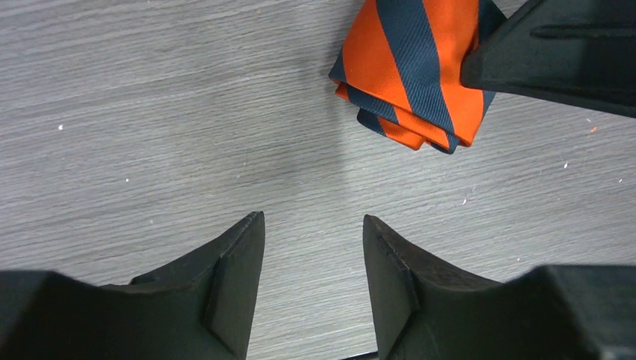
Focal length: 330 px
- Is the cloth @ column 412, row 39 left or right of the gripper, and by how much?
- I'd say 4.3 cm to the right.
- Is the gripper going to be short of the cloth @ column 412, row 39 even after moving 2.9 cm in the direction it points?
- yes
